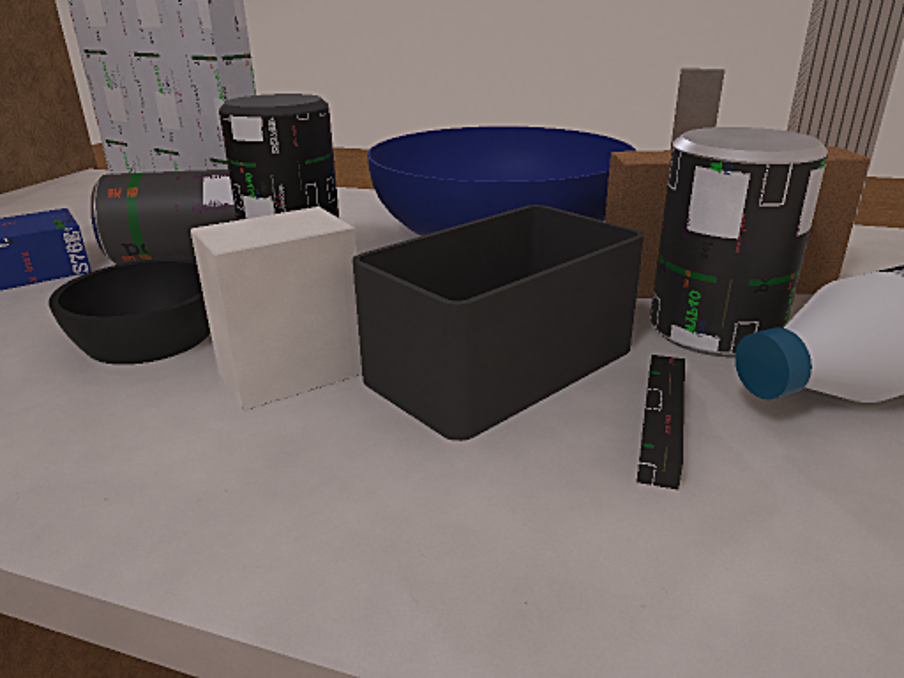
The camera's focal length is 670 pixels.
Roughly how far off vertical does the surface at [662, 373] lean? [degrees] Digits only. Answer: 90
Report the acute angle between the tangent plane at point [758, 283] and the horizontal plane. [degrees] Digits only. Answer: 90
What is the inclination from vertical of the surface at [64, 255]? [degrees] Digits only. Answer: 0
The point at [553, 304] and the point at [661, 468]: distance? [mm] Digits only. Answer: 88
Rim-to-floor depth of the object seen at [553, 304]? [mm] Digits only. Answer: 64
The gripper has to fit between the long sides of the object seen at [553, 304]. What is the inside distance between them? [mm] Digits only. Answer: 73
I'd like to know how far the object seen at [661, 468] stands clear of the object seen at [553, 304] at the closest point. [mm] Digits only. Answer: 22
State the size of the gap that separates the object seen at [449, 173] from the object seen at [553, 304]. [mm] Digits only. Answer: 33
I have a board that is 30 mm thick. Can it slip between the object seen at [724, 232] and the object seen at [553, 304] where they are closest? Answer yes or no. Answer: no
